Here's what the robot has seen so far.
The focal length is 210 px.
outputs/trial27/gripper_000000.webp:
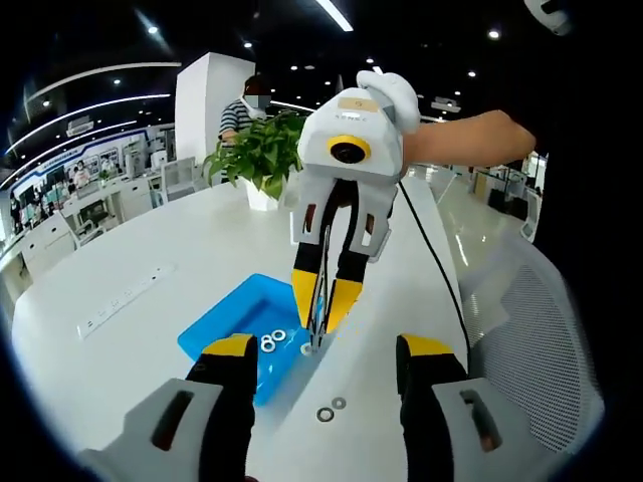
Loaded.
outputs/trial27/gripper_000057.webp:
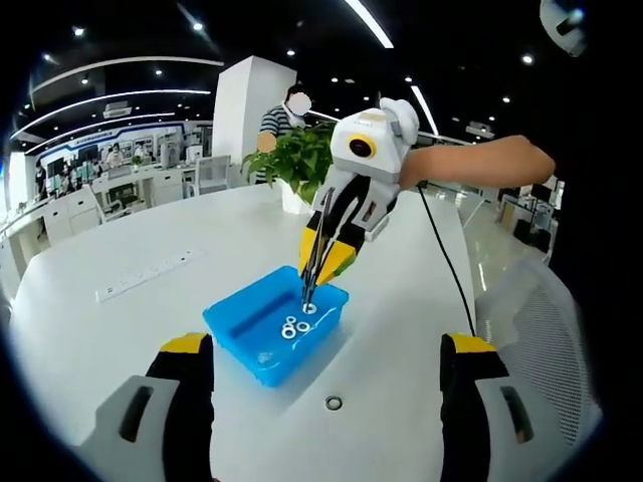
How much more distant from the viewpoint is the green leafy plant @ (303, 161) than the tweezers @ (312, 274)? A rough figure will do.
The extra depth of the green leafy plant @ (303, 161) over the tweezers @ (312, 274) is 433 mm.
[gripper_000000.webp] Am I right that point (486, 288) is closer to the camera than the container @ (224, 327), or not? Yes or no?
no
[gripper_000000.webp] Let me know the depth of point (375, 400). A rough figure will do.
Measured from the camera, point (375, 400) is 187 mm away.
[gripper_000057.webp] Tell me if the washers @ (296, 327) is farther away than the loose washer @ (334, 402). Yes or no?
yes
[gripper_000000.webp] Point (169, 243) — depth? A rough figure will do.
From where the picture was taken, point (169, 243) is about 485 mm away.
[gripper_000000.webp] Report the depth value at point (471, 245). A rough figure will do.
Seen from the camera, point (471, 245) lies at a depth of 2334 mm.
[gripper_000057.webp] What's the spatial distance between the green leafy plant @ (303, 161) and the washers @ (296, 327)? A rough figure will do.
The 3D distance between the green leafy plant @ (303, 161) and the washers @ (296, 327) comes to 510 mm.
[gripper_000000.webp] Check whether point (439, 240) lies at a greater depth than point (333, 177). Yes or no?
yes
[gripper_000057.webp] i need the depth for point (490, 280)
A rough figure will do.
Looking through the camera, point (490, 280) is about 1970 mm away.
